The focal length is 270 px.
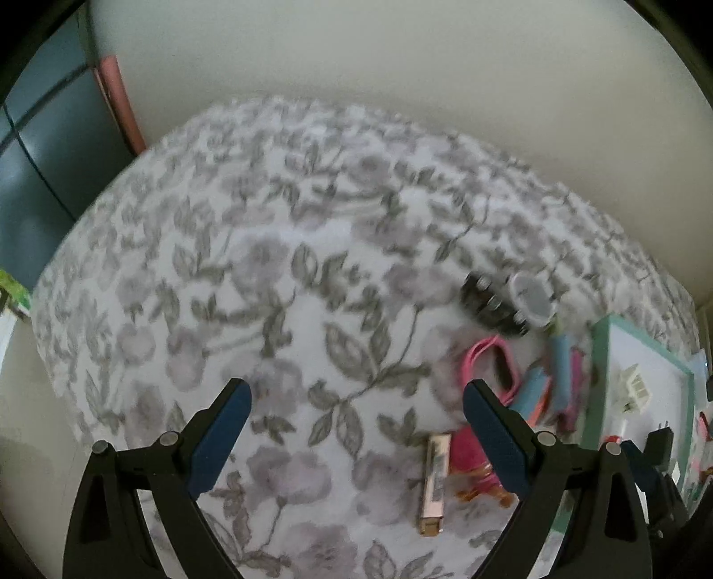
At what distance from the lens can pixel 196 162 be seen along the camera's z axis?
1.156 feet

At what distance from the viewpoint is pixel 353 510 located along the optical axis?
162mm

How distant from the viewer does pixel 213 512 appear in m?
0.153

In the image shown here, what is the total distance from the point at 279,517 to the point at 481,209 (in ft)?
1.224

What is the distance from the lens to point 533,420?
16.5 centimetres

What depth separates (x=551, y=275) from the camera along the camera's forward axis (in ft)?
0.817

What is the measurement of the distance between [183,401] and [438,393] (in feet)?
0.711

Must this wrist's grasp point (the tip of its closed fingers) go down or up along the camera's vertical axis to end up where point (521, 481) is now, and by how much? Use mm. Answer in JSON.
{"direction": "down", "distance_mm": 18}

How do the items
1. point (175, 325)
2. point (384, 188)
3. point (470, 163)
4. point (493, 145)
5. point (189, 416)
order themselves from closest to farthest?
point (189, 416) → point (175, 325) → point (384, 188) → point (470, 163) → point (493, 145)

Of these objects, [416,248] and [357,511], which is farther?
[416,248]

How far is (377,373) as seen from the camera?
0.691ft

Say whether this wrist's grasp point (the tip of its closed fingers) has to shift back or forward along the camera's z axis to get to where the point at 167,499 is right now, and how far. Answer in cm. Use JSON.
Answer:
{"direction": "back", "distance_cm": 8.8}

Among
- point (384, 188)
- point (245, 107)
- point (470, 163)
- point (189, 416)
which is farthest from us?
point (245, 107)

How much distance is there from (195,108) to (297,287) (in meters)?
0.836

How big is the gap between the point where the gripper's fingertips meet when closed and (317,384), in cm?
8.5

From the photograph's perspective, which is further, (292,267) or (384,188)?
(384,188)

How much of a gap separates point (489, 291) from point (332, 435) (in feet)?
0.560

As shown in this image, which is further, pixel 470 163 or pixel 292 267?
pixel 470 163

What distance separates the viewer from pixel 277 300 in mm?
238

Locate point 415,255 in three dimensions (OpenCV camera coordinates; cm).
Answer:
(5.8, -4.9, 25.9)

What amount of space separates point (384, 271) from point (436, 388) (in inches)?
4.52

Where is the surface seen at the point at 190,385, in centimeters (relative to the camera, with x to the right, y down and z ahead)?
(-14.5, 6.9, 20.2)

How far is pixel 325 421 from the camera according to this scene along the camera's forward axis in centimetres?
19.4

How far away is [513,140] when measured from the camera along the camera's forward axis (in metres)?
0.353

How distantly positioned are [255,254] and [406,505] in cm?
26.4

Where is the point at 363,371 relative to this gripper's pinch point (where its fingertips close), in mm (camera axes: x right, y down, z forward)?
(7, 16, 81)

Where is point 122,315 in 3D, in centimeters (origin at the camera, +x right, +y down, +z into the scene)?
(-26.8, 1.0, 23.1)
